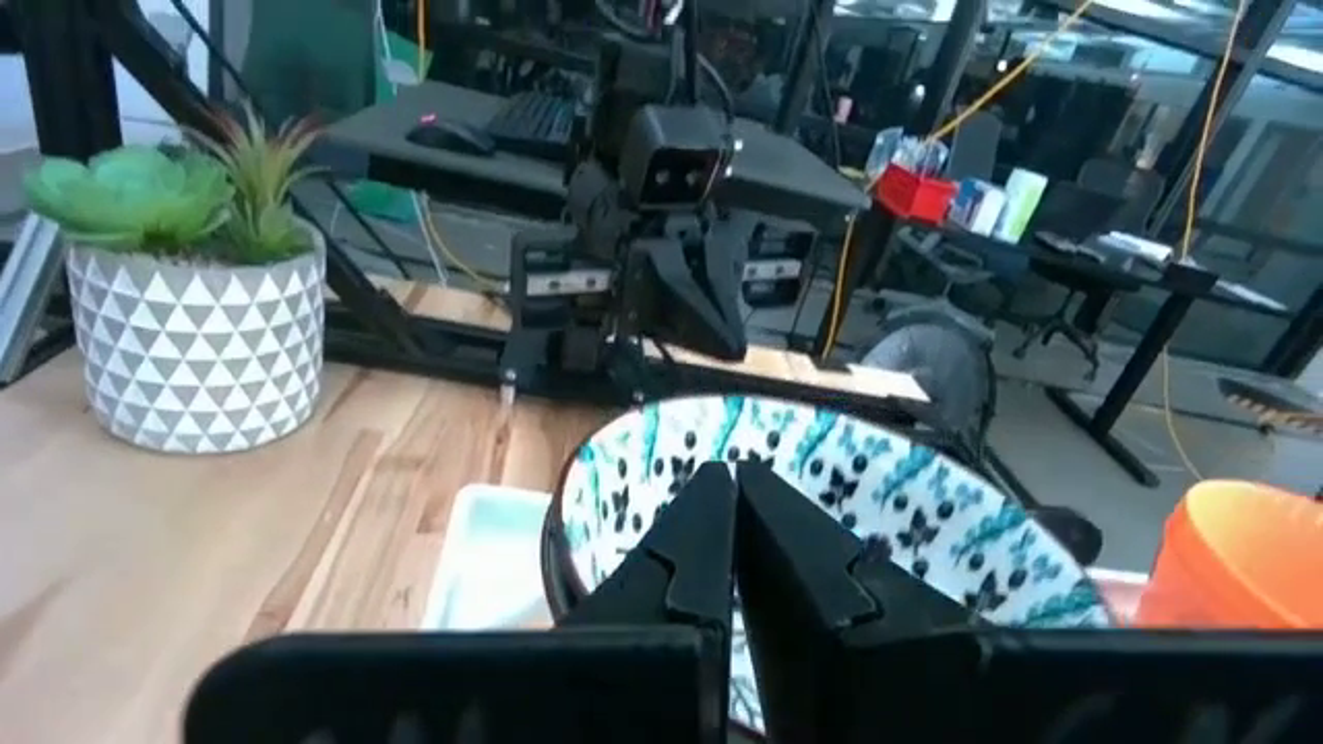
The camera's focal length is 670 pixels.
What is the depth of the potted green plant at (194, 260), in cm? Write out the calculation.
Physical span ≈ 18.5 cm
Edge pixels: (168, 153), (242, 450)
Span in the image = √((242 − 168)² + (450 − 153)²) = 306 px
Depth = focal length × physical span ÷ span in the image = 670 × 18.5 ÷ 306 = 40.5 cm
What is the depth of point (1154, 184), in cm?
339.9
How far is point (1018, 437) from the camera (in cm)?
285.9
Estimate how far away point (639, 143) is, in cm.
35.4
